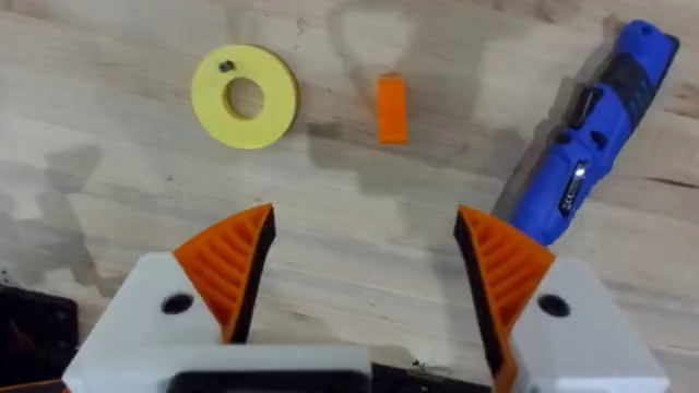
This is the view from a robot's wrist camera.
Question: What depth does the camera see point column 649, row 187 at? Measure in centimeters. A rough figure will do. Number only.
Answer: 37

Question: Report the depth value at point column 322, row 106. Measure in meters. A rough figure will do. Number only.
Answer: 0.35

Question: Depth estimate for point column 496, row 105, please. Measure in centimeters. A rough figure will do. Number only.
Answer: 35

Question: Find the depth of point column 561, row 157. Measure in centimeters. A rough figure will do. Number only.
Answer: 33

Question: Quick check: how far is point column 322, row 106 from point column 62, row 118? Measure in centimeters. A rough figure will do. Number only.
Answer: 24

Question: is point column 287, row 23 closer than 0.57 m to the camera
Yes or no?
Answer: yes

